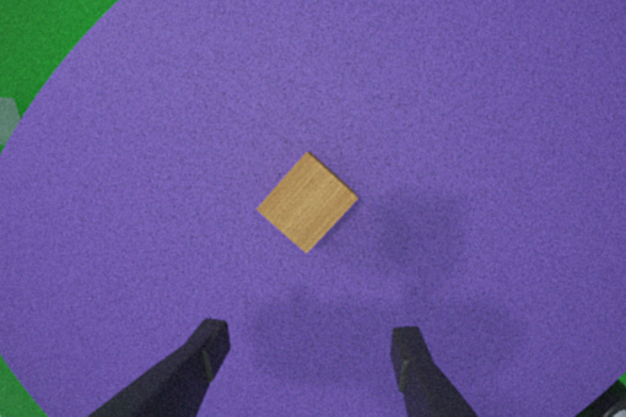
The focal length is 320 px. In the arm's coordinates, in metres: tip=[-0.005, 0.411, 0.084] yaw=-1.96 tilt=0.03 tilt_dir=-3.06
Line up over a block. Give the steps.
Block: at (307, 201)
Where the gripper would land: (321, 249)
Offset right in the image ~ -0.007 m
Offset up in the image ~ 0.037 m
Image right, in the arm's axes = (cos(yaw), sin(yaw)) = (cos(-1.96), sin(-1.96)) = (-0.379, -0.925)
Image up, in the arm's axes = (-sin(yaw), cos(yaw)) = (0.925, -0.379)
Move = offset right * image right + offset up * image up = -0.007 * (-0.379, -0.925) + 0.037 * (0.925, -0.379) = (0.037, -0.008) m
Goal = tip + move = (-0.005, 0.411) + (0.037, -0.008) = (0.032, 0.403) m
Length of the move = sqrt(0.037**2 + (-0.008)**2) = 0.038 m
Lined up already (within 0.02 m)? 0.038 >= 0.02, so no
